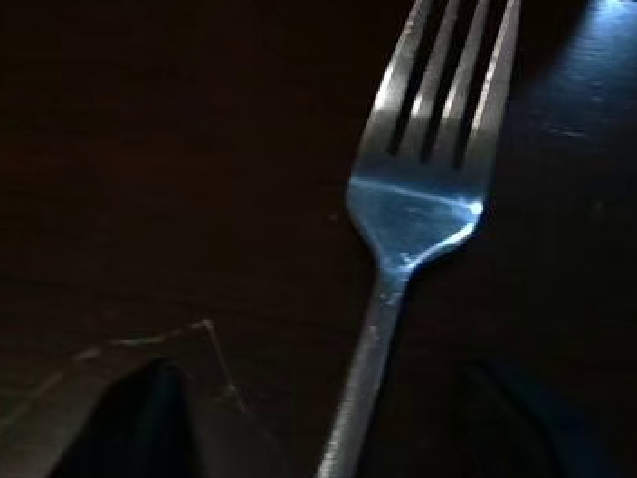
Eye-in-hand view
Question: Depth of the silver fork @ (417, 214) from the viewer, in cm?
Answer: 11.6

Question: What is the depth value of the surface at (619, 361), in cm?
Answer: 11.2

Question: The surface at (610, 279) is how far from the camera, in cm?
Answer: 11.9

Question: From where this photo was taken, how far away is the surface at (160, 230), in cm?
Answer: 11.6

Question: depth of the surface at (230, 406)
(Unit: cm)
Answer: 10.3

